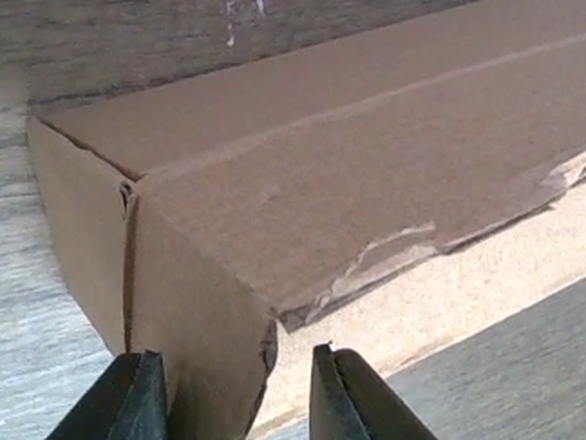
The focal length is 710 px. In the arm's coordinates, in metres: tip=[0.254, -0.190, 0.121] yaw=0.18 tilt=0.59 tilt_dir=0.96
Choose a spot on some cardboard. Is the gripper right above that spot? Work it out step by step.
Cardboard: pixel (346, 191)
Where the gripper would land: (73, 252)
Gap right in the picture ≈ 0.012 m
Gap up in the picture ≈ 0.026 m
Picture right, in the arm's axes = (cos(yaw), sin(yaw)) = (cos(0.18), sin(0.18)) = (0.984, 0.179)
Picture up, in the arm's axes = (-sin(yaw), cos(yaw)) = (-0.179, 0.984)
Move = gap right * picture right + gap up * picture up = 0.012 * (0.984, 0.179) + 0.026 * (-0.179, 0.984) = (0.007, 0.028) m
Goal = tip + move = (0.254, -0.190) + (0.007, 0.028) = (0.261, -0.162) m
Distance to move = sqrt(0.007^2 + 0.028^2) = 0.029 m
Lined up (within 0.02 m)? 0.029 >= 0.02, so no
